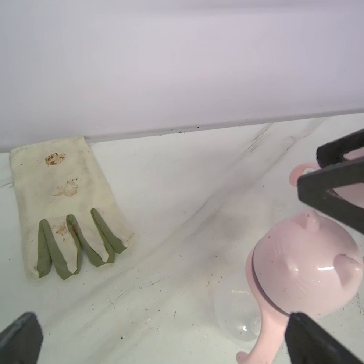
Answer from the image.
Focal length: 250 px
Q1. What's the minimum gripper opening that fits around the stained cream glove at column 65, row 205? Give it in centimetres. Tell me briefly.
A1. The stained cream glove at column 65, row 205: about 14.0 cm.

Q2. How far apart are the eared dome cap at column 306, row 267 and the stained cream glove at column 65, row 205 in real space, point to point? Give it in centimetres. Answer in a sentence.
A2. They're about 32.8 cm apart.

